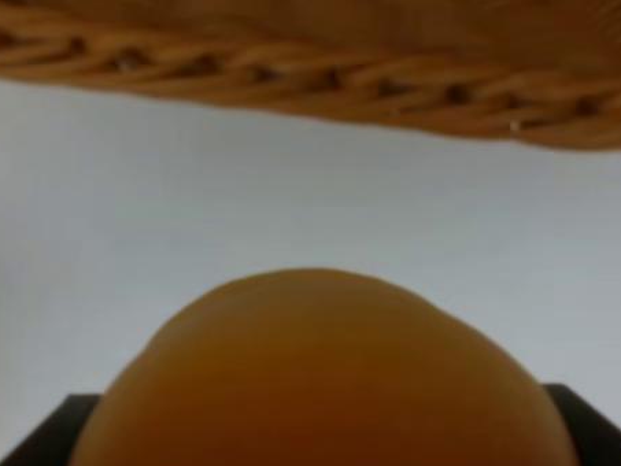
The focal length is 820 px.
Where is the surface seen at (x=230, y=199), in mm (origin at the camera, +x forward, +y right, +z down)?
(247, -24, -10)

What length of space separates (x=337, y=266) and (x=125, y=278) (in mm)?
65

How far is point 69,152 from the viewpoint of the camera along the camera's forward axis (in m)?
0.24

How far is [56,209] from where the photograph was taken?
24.3 cm

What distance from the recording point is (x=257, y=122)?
0.24 meters

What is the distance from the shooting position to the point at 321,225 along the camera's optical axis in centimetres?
25.1

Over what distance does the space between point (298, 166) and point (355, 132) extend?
0.02 meters

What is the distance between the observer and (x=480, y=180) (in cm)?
25.3

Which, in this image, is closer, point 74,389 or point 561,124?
point 561,124

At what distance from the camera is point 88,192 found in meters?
0.24

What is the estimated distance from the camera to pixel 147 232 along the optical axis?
0.25 m

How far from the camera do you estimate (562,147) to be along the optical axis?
186 mm

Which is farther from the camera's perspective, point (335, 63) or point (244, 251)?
point (244, 251)

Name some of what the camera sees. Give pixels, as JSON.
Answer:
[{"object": "peach", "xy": [324, 417]}]

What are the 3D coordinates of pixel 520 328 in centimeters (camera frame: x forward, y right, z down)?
(26.1, 6.5, 3.0)

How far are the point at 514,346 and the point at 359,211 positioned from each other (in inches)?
2.58

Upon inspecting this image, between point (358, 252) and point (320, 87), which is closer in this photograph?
point (320, 87)

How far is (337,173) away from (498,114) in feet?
0.25
